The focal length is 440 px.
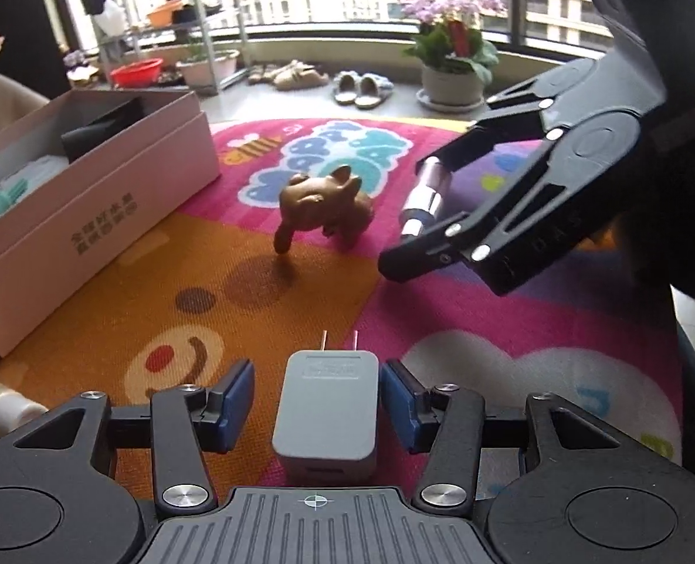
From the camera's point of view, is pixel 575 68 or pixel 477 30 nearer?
pixel 575 68

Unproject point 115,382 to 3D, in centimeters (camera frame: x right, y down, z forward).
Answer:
(-10.6, 4.8, 17.9)

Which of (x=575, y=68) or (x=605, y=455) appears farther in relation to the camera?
(x=575, y=68)

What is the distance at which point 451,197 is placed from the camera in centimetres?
26.1

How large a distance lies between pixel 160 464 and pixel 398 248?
6.02 inches

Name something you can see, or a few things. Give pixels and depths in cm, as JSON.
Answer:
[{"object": "white plug charger", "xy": [328, 412], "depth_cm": 13.3}]

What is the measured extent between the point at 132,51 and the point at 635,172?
3.075 metres

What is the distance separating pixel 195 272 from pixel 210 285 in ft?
0.051

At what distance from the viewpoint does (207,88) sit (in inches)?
79.70

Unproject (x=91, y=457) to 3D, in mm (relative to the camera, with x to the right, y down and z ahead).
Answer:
(-45, 32, 64)

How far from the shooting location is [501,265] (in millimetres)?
149

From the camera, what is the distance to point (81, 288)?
227 mm

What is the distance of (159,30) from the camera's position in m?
1.884

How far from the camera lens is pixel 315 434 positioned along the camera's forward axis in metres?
0.127

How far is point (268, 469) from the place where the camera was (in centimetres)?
14.9

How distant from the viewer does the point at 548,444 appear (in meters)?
0.074

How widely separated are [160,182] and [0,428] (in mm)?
180

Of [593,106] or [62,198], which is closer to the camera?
[593,106]
